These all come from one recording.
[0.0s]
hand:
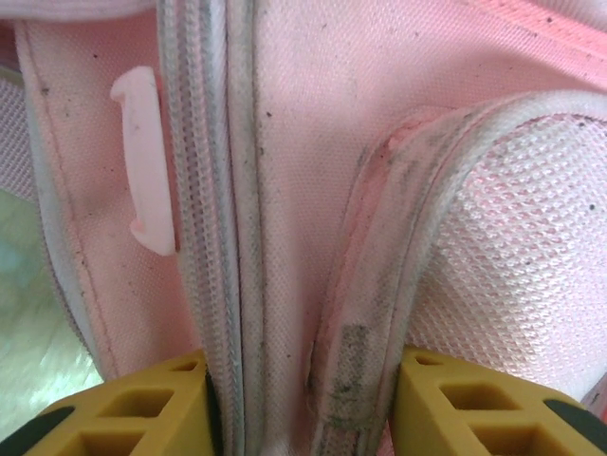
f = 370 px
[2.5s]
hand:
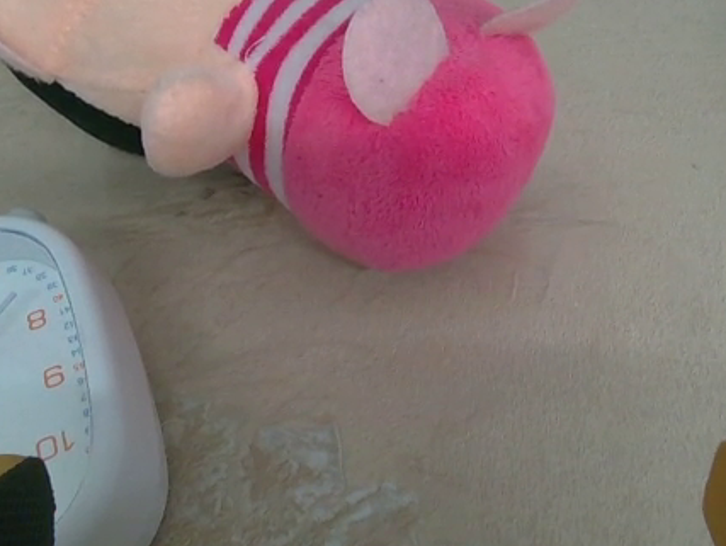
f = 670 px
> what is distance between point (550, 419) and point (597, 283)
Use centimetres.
4.6 centimetres.
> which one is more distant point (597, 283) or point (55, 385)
Point (597, 283).
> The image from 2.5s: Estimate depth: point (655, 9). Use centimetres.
27.3 centimetres.
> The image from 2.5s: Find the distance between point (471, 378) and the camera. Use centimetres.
17.9 centimetres.
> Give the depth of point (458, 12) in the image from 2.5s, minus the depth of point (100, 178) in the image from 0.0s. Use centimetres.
7.1 centimetres.
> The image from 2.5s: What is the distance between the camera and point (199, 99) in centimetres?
15.3 centimetres.
